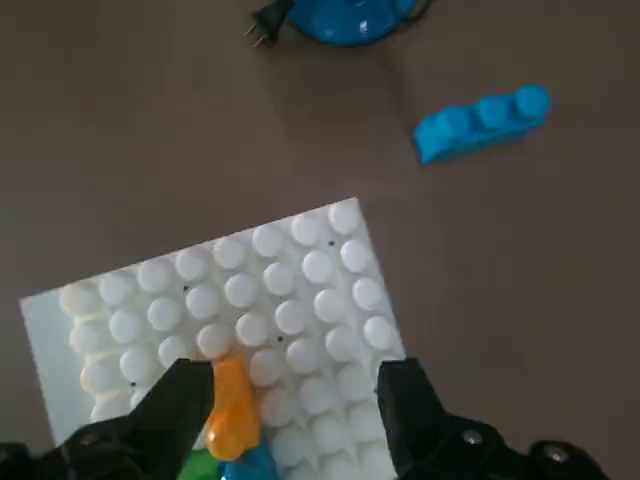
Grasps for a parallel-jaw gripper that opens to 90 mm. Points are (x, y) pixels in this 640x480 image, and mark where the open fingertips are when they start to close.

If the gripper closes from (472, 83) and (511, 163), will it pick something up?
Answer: Yes

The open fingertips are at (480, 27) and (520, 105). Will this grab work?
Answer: No

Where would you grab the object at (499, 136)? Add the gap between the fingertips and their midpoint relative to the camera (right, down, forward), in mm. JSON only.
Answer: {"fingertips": [[472, 98], [486, 156]], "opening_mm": 51, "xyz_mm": [131, -98, 323]}

